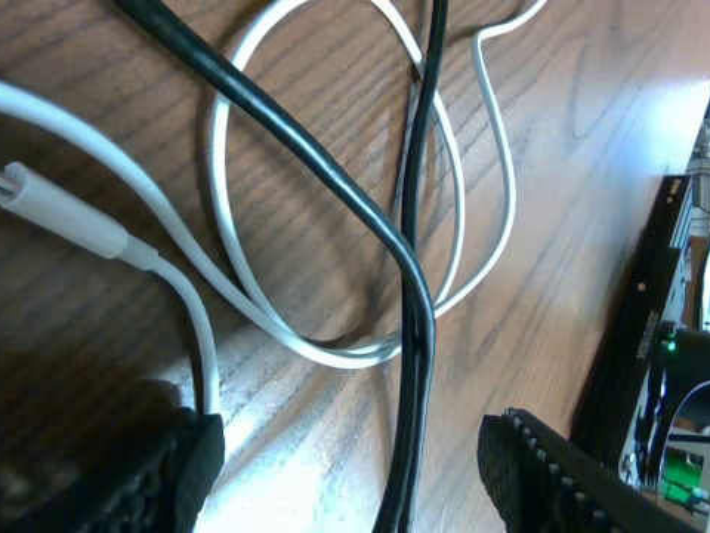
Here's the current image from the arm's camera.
Report the depth difference of the surface at (x=512, y=70) with respect to the surface at (x=195, y=27). (in cm)
=> 10.2cm farther.
Estimate the true distance between the surface at (x=195, y=27) and the surface at (x=237, y=329). (in cm)
=> Roughly 6.1cm.
Could you estimate how far the surface at (x=225, y=253) is from the camera? (in cm)
=> Approximately 10.1cm.
Find the depth of the surface at (x=237, y=329). (in cm)
=> The camera is 10.5cm from the surface at (x=237, y=329).
Need depth of the surface at (x=55, y=206) from the camera. (in cm)
=> That's 7.2cm.
Depth order question: does the surface at (x=553, y=302) come after the surface at (x=22, y=415) going away from the camera? Answer yes or no.
=> Yes.
Q: distance between the surface at (x=553, y=302) and the surface at (x=225, y=253)? (in cm)
=> Looks like 20.6cm.
